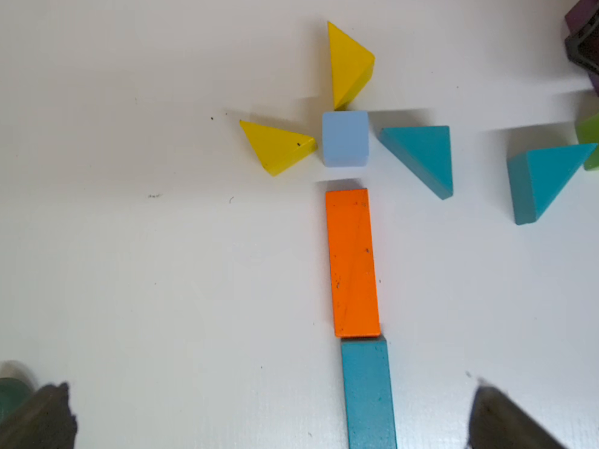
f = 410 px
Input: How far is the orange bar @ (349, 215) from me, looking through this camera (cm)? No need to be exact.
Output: Approximately 27 centimetres
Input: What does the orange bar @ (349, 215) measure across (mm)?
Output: Approximately 28 millimetres
